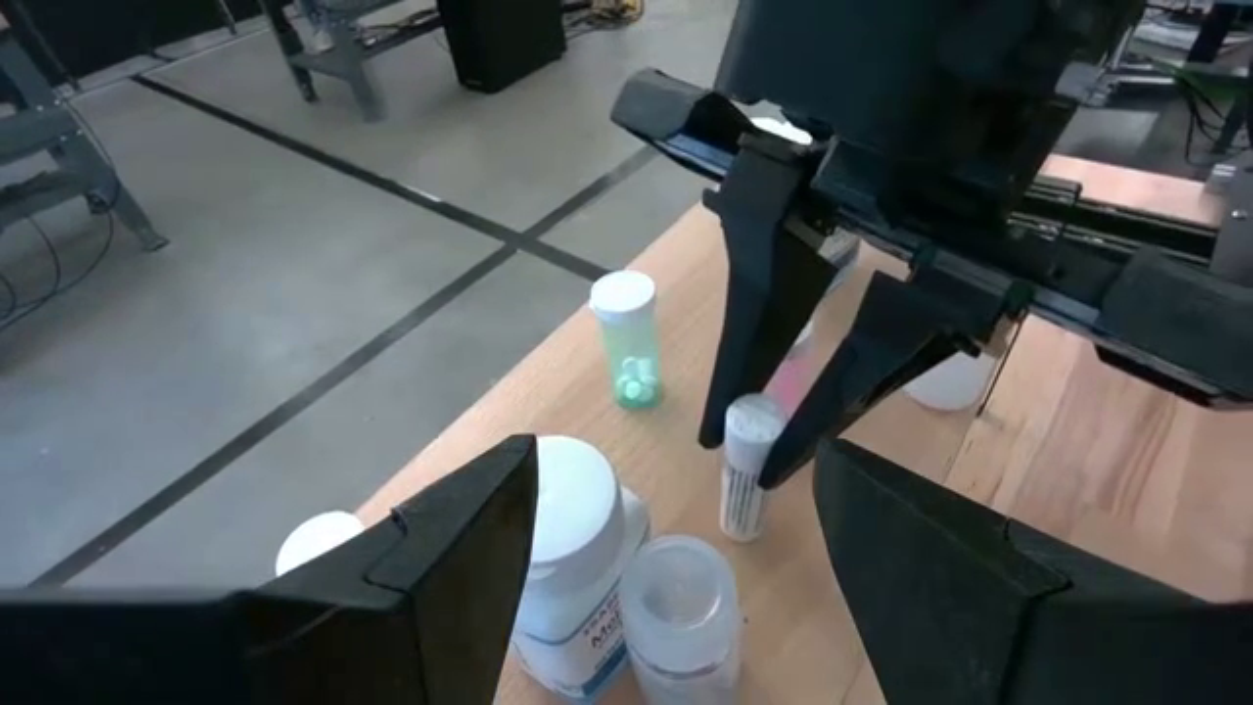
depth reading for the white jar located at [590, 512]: 16 cm
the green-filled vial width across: 2 cm
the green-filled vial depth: 26 cm
